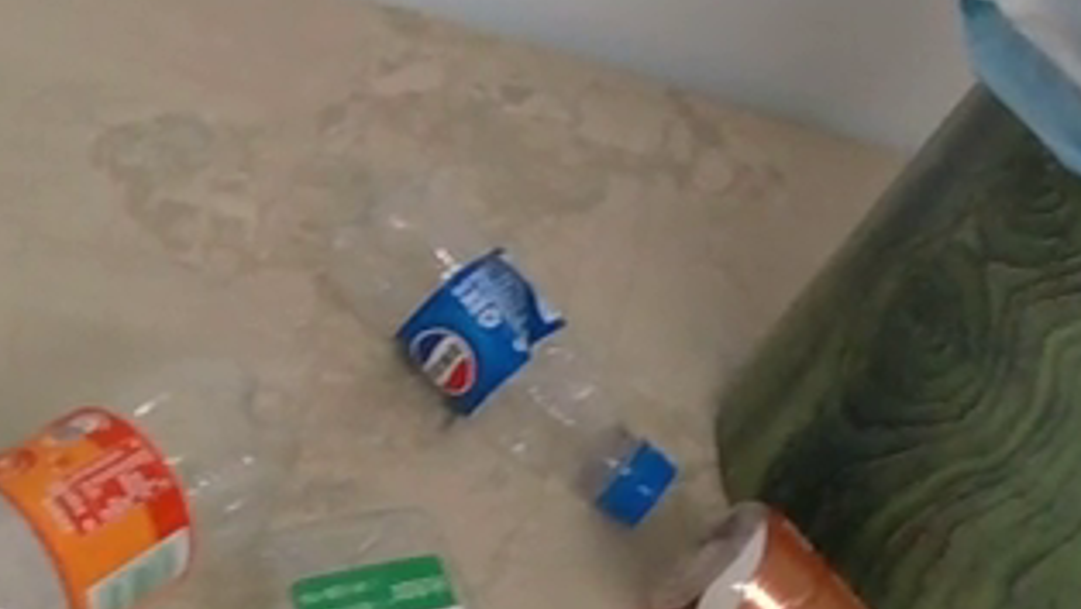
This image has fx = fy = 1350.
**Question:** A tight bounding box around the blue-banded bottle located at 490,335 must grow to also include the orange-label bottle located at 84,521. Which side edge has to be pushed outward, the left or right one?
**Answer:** Left.

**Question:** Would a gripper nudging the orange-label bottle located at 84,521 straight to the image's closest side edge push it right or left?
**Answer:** Left.

